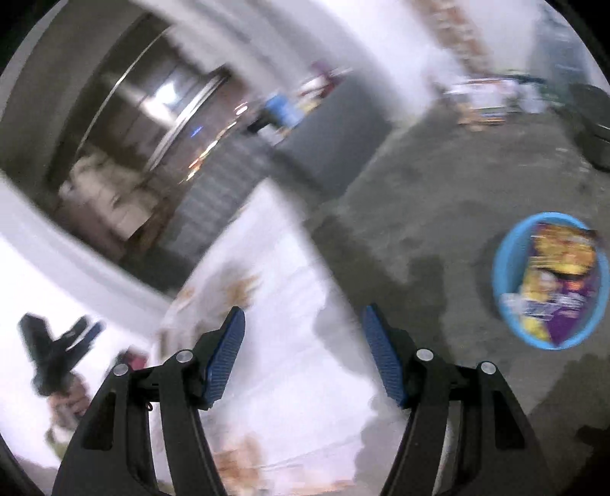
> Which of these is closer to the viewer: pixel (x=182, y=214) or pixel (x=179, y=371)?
Pixel (x=179, y=371).
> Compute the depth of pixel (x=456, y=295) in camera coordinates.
About 54.8 cm.
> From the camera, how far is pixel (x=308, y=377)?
About 20.3 cm.
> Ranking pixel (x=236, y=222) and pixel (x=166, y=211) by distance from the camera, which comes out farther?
Pixel (x=166, y=211).
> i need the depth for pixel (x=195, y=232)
About 252.3 cm.
